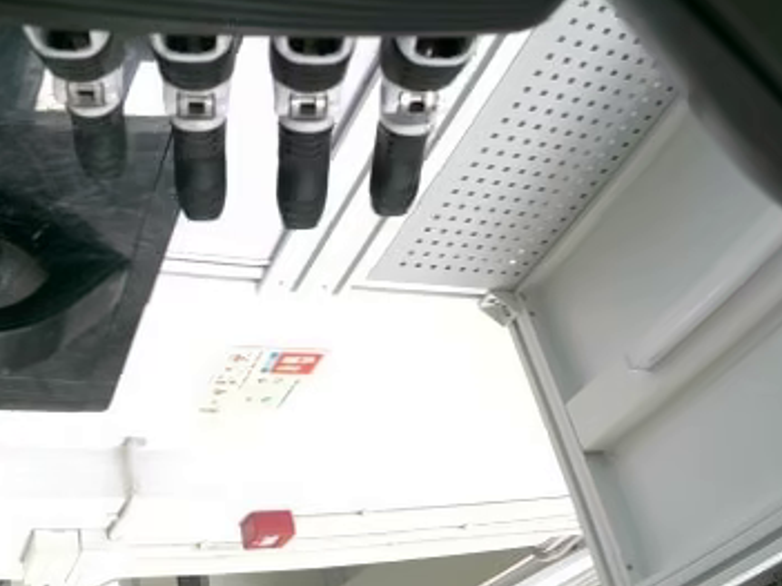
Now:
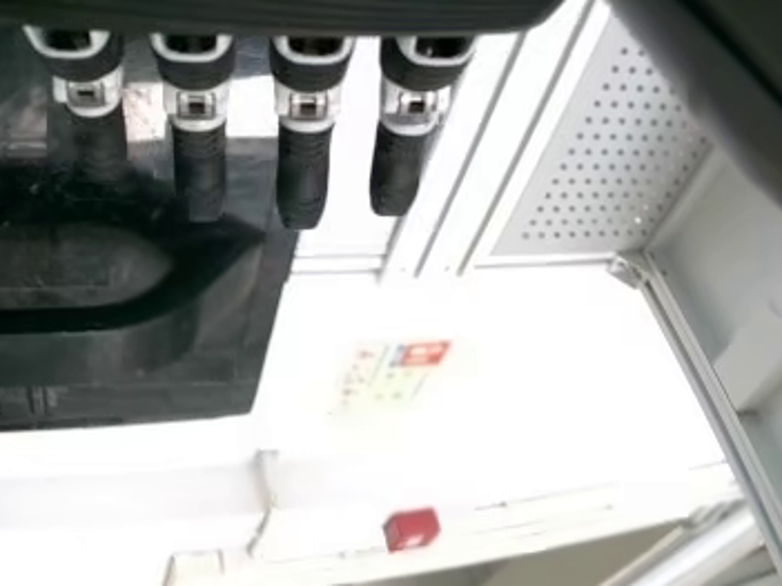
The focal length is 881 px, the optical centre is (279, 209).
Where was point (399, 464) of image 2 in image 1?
[262, 465]
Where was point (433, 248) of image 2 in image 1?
[313, 266]
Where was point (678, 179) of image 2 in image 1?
[555, 226]
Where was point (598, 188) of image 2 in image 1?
[476, 225]
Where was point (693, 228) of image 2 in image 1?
[564, 274]
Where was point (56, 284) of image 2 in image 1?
out of view
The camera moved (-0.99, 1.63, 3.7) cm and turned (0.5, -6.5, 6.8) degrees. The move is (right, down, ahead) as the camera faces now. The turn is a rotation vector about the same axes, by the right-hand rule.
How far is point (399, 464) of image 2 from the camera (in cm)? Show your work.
In image 1: (262, 465)
Lens distortion: too large to triangulate
Estimated depth ≈ 141.1 cm
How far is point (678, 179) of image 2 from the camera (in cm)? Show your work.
In image 1: (555, 226)
Lens distortion: too large to triangulate
Estimated depth ≈ 91.0 cm
